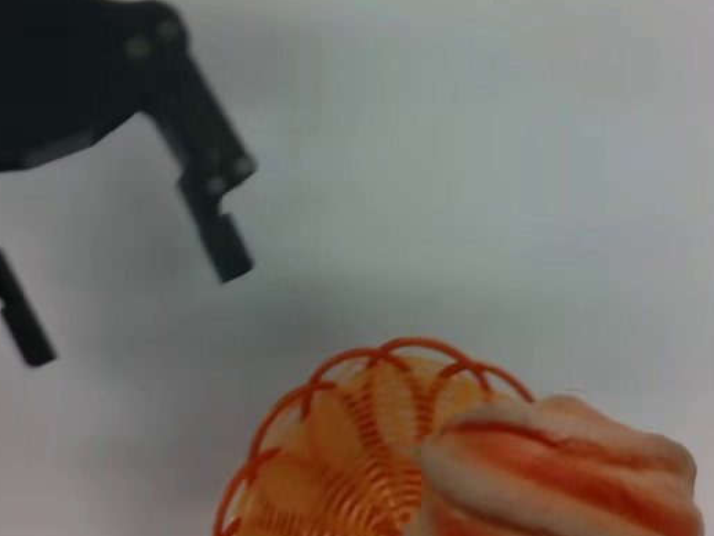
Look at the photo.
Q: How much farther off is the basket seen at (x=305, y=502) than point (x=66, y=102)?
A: Around 3 inches
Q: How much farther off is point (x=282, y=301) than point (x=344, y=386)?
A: Around 2 inches
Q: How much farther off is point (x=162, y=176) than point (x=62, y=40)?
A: Around 7 inches
